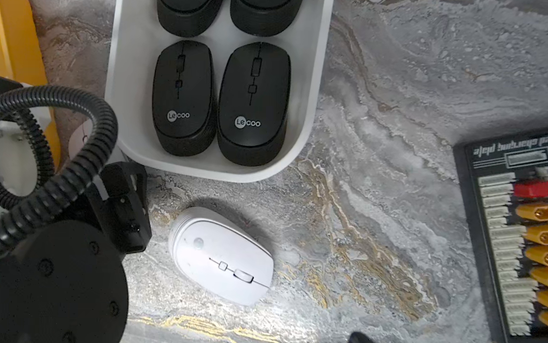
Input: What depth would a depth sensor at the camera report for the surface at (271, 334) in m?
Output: 0.297 m
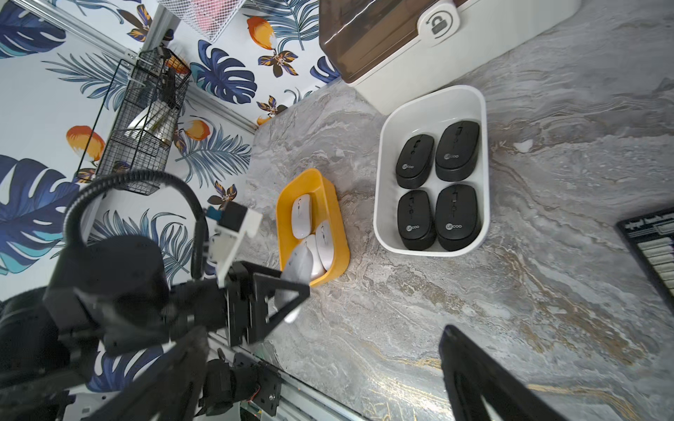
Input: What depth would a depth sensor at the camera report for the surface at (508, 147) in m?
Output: 0.353 m
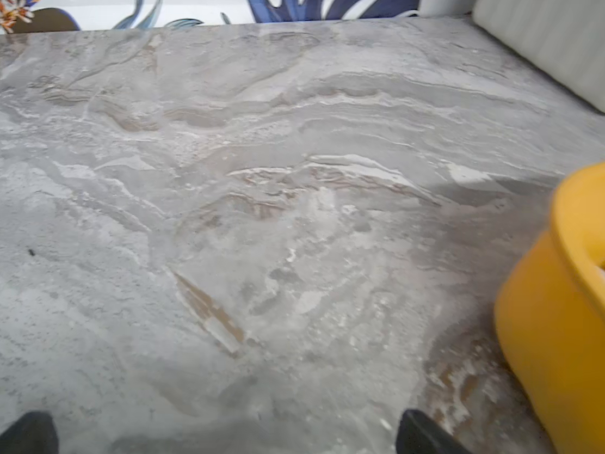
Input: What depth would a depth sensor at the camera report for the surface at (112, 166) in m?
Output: 0.215 m
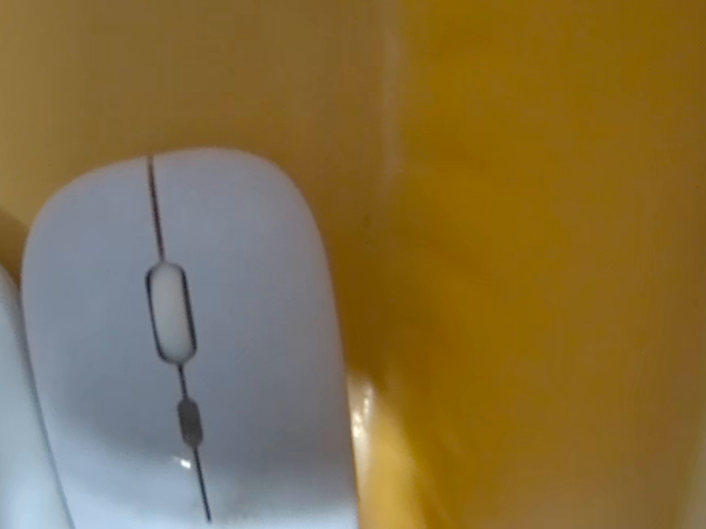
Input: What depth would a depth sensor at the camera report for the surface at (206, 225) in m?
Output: 0.086 m
